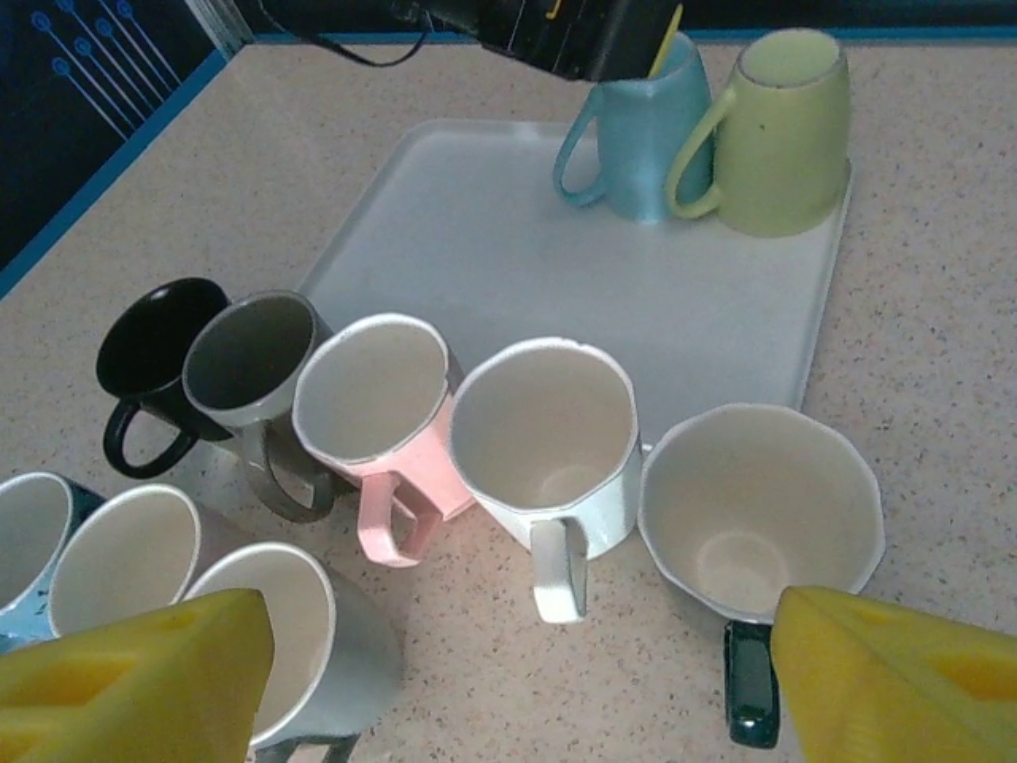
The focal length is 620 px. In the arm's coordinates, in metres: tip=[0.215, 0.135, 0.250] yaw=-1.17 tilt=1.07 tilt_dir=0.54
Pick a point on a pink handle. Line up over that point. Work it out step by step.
Pink handle: pixel (378, 488)
Spot straight below the gripper: (645, 743)
Error right in the picture ≈ -0.099 m
Error up in the picture ≈ 0.096 m
Picture right, in the arm's axes = (cos(yaw), sin(yaw)) = (cos(-1.17), sin(-1.17)) = (0.390, -0.921)
Picture up, in the arm's axes = (-sin(yaw), cos(yaw)) = (0.921, 0.390)
Move = error right * picture right + error up * picture up = -0.099 * (0.390, -0.921) + 0.096 * (0.921, 0.390) = (0.050, 0.129) m
New position = tip + move = (0.215, 0.135) + (0.050, 0.129) = (0.265, 0.264) m
Length of the move = sqrt(0.050^2 + 0.129^2) = 0.138 m
Lined up before the move (within 0.02 m)? 0.138 >= 0.02, so no
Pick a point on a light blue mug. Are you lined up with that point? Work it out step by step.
Light blue mug: pixel (647, 118)
Spot straight below the gripper: (645, 743)
Error right in the picture ≈ 0.050 m
Error up in the picture ≈ 0.333 m
Picture right, in the arm's axes = (cos(yaw), sin(yaw)) = (cos(-1.17), sin(-1.17)) = (0.390, -0.921)
Picture up, in the arm's axes = (-sin(yaw), cos(yaw)) = (0.921, 0.390)
Move = error right * picture right + error up * picture up = 0.050 * (0.390, -0.921) + 0.333 * (0.921, 0.390) = (0.326, 0.084) m
New position = tip + move = (0.215, 0.135) + (0.326, 0.084) = (0.541, 0.219) m
Length of the move = sqrt(0.326^2 + 0.084^2) = 0.337 m
Lined up (within 0.02 m)? 0.337 >= 0.02, so no
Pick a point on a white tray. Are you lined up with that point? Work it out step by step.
White tray: pixel (461, 239)
Spot straight below the gripper: (645, 743)
Error right in the picture ≈ -0.101 m
Error up in the picture ≈ 0.352 m
Picture right, in the arm's axes = (cos(yaw), sin(yaw)) = (cos(-1.17), sin(-1.17)) = (0.390, -0.921)
Picture up, in the arm's axes = (-sin(yaw), cos(yaw)) = (0.921, 0.390)
Move = error right * picture right + error up * picture up = -0.101 * (0.390, -0.921) + 0.352 * (0.921, 0.390) = (0.285, 0.230) m
New position = tip + move = (0.215, 0.135) + (0.285, 0.230) = (0.500, 0.365) m
Length of the move = sqrt(0.285^2 + 0.230^2) = 0.366 m
Lined up (within 0.02 m)? 0.366 >= 0.02, so no
